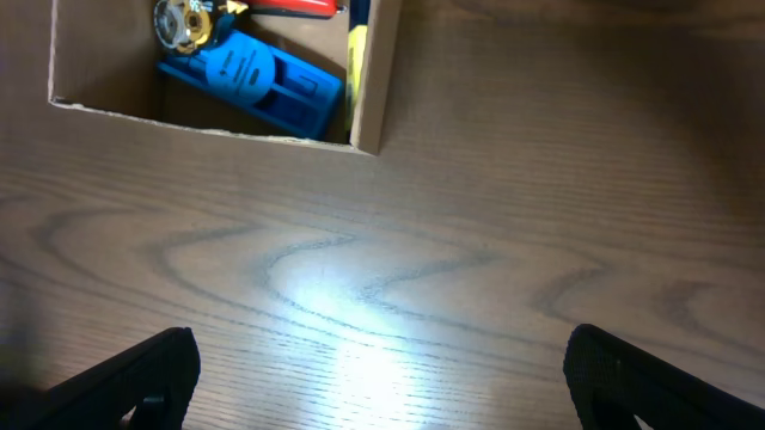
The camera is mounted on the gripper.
On the horizontal axis of the image, the gripper is positioned relative to the cardboard box located at <108, 81> on the right.
In the photo, the blue case located at <243, 71> appears, relative to the cardboard box located at <108, 81>, more to the right.
